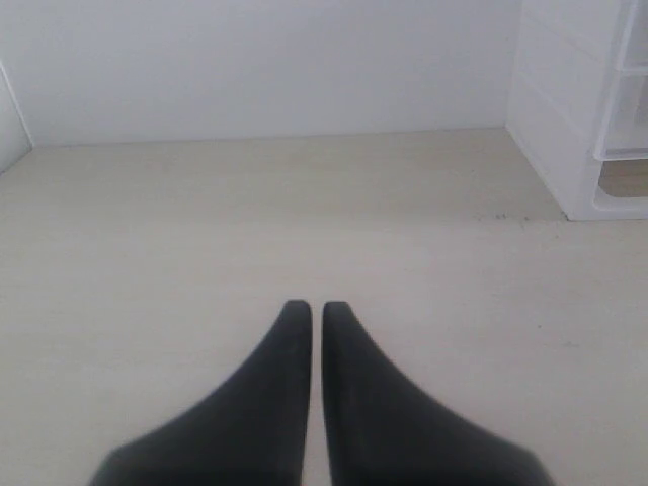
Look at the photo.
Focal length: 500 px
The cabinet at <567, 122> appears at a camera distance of 17.1 inches.
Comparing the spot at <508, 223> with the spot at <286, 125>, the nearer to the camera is the spot at <508, 223>.
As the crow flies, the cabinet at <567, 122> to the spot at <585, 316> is 7.6 inches.
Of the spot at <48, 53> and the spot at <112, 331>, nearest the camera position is the spot at <112, 331>.
